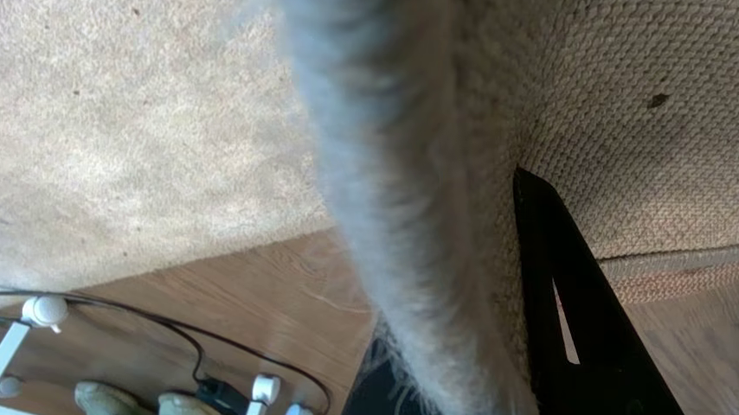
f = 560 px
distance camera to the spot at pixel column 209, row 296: 27.0 in.
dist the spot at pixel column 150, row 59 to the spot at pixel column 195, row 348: 23.3 in.
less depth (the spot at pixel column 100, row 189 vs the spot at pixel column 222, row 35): The spot at pixel column 222, row 35.
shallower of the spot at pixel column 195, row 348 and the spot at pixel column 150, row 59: The spot at pixel column 150, row 59.
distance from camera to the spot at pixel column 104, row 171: 19.3 in.
